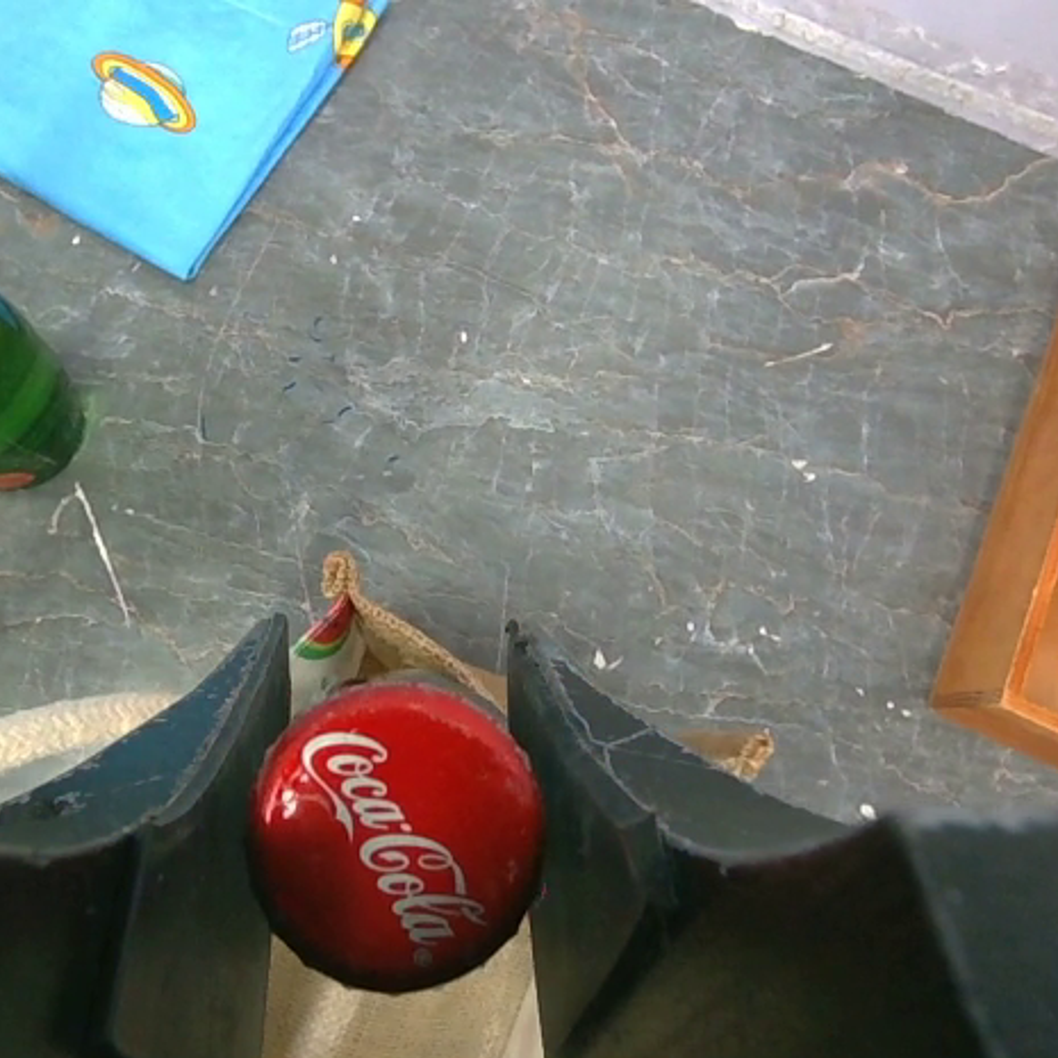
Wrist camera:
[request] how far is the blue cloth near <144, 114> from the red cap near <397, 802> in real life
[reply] Taking depth into account, the red cap near <397, 802> and the blue cloth near <144, 114> are 42.6 centimetres apart.
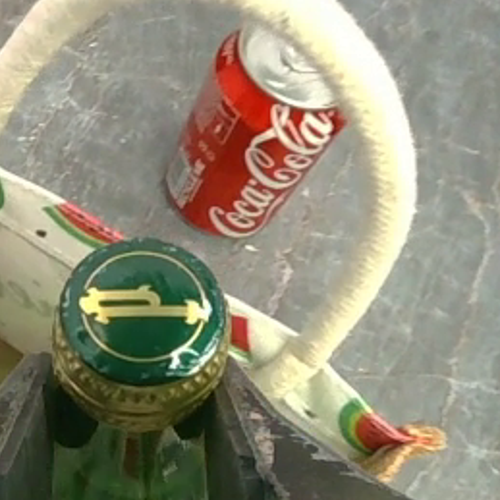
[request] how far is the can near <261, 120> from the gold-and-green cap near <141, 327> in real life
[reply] Taking depth into account, the gold-and-green cap near <141, 327> and the can near <261, 120> are 22.2 centimetres apart.
